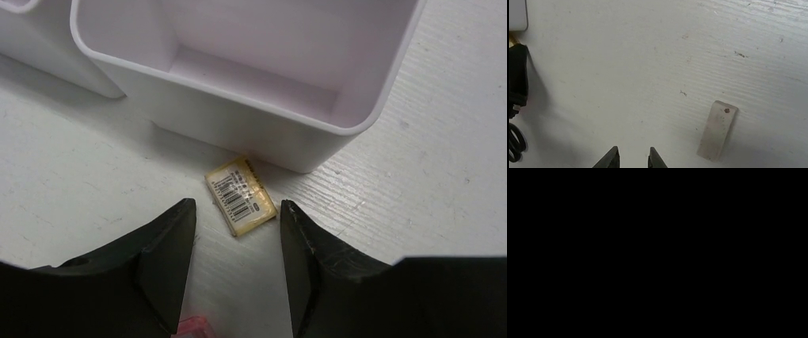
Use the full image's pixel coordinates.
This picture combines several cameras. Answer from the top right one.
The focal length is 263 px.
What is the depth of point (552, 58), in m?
0.32
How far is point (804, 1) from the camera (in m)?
0.18
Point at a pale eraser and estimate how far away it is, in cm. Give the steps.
Pixel: (718, 130)
Opposite edges: (704, 127), (729, 135)
Size in the image = √((729 - 704)² + (135 - 127)²) = 26 px
Physical size ≈ 2.2 cm
Depth = focal length × physical size / size in the image = 263 × 2.2 / 26 = 22.3 cm
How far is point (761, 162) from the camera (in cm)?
22.8
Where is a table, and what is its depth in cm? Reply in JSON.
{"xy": [778, 39], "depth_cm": 19.6}
